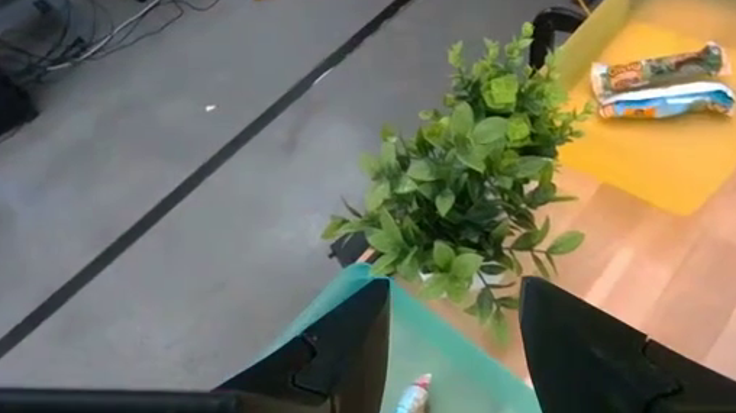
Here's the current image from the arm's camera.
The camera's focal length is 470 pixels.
Depth estimate for the spot at pixel [231, 136], please.
Answer:
Approx. 6.3 ft.
Any idea how far the spot at pixel [452, 373] is from the spot at pixel [625, 203]?
Answer:
Approx. 0.8 ft.
What is the distance between the camera and the spot at pixel [107, 54]?
Answer:
Approx. 8.2 ft.
Does the camera see the spot at pixel [68, 268] from a shorter distance than the spot at pixel [713, 394]? Yes or no?
Answer:
No.
The spot at pixel [164, 303] is how far from the camera?
Answer:
Approx. 5.0 ft.
Let me know the depth of the spot at pixel [625, 203].
Answer:
Approx. 1.4 ft.
What's the camera's distance to the spot at pixel [452, 373]?
Answer:
Approx. 1.2 ft.
I want to know how far the spot at pixel [713, 394] is from the spot at pixel [68, 268].
Answer:
Approx. 6.6 ft.
